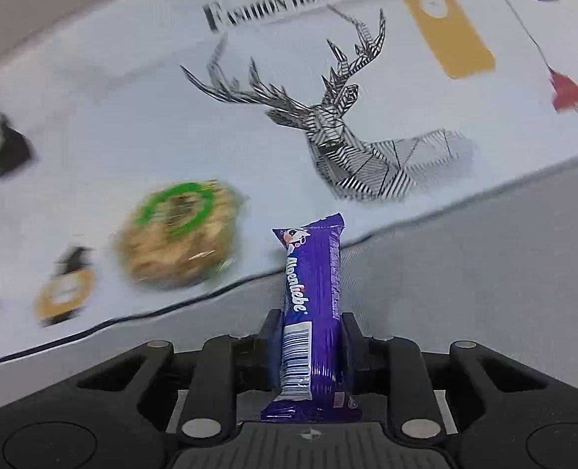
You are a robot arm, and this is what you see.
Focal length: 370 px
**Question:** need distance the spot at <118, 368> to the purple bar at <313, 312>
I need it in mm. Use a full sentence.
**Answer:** As the crow flies, the spot at <118, 368> to the purple bar at <313, 312> is 71 mm.

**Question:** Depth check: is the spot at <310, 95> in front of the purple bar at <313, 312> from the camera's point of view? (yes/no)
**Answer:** No.

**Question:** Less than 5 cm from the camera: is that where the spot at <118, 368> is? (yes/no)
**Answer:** No.

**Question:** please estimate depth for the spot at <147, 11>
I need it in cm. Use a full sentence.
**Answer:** The camera sees the spot at <147, 11> at a depth of 28.0 cm.

